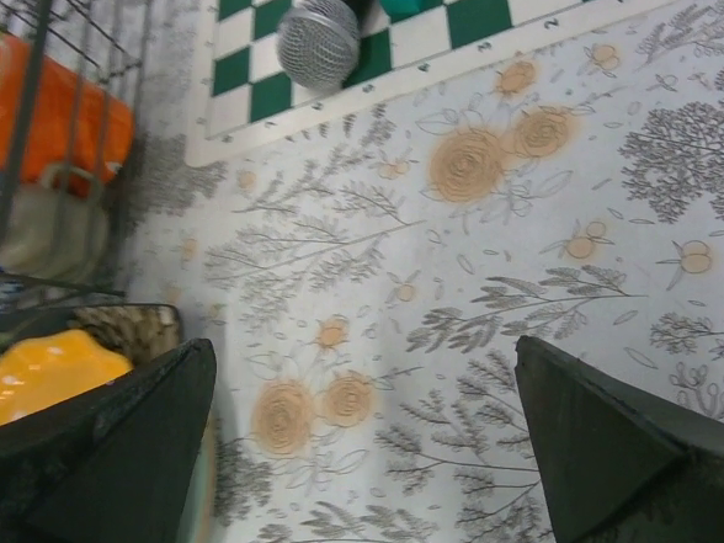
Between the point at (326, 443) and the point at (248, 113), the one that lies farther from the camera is the point at (248, 113).
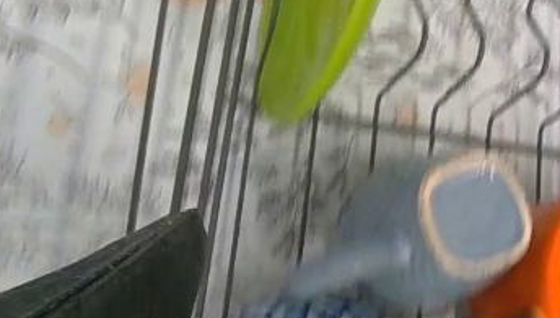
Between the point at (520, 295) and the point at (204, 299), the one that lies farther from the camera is the point at (204, 299).
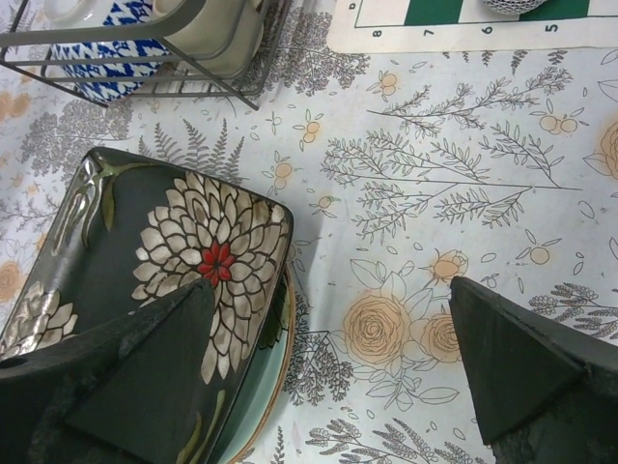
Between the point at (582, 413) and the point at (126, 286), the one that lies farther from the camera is the point at (126, 286).
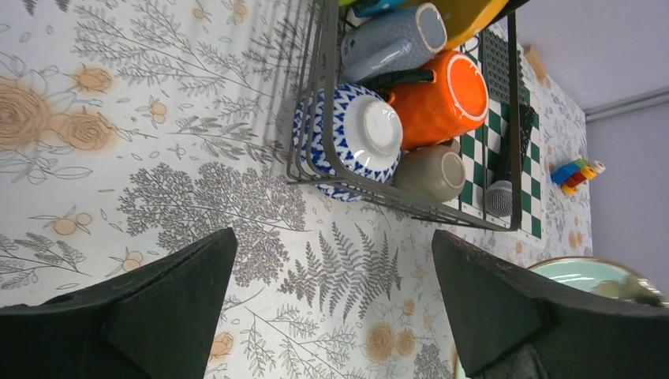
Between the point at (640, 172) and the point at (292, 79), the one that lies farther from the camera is the point at (640, 172).
